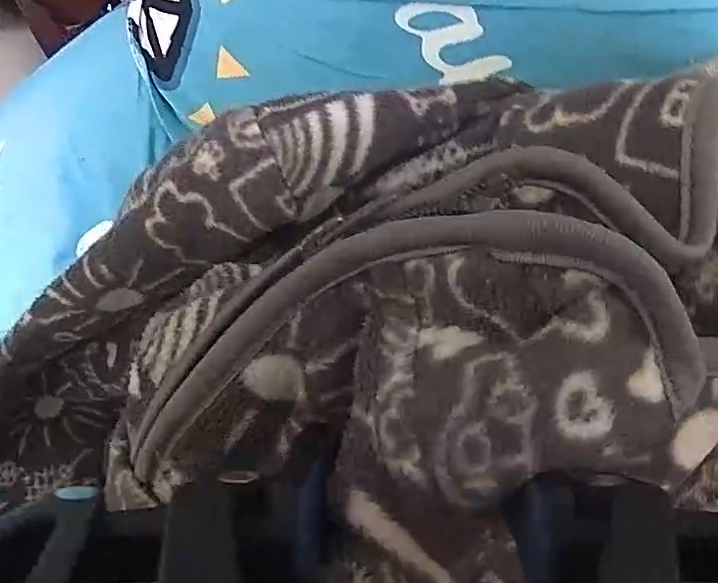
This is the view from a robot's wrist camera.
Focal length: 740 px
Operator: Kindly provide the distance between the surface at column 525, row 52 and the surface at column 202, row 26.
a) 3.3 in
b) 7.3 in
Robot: b) 7.3 in
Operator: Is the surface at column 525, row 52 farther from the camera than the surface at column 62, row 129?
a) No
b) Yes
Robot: a) No
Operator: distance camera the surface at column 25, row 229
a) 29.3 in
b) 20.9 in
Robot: b) 20.9 in
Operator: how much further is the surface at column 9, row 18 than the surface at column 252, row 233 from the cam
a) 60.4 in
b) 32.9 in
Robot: a) 60.4 in
